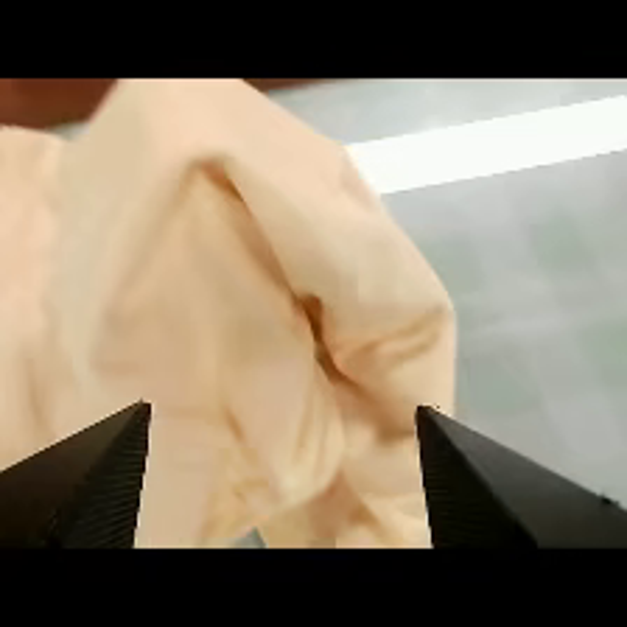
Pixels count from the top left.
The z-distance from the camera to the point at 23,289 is 0.39m.
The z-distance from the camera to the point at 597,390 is 0.39m.
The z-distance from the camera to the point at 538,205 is 0.44m.
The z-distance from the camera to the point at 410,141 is 0.46m.
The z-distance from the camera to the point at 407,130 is 0.46m.
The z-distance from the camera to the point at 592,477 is 0.37m.
